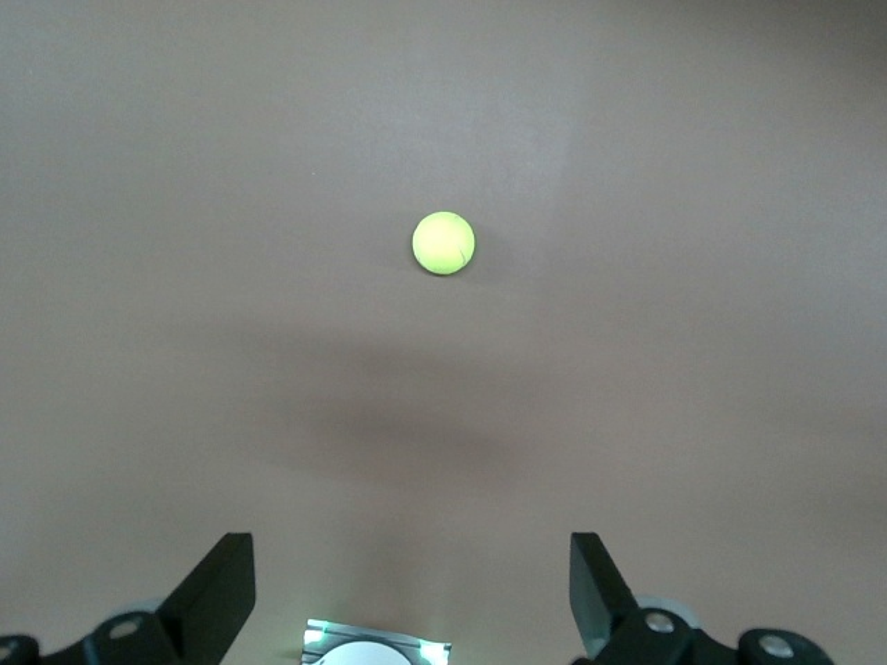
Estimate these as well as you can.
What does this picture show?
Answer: A yellow-green tennis ball sits on a plain greyish surface, with two black gripper fingers and part of a shiny object with a white rounded shape at the bottom edge.
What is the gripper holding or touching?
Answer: Nothing that can be seen.
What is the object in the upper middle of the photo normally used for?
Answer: It is normally used for playing tennis.
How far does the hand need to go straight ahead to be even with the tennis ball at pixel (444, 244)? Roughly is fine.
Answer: 40 cm
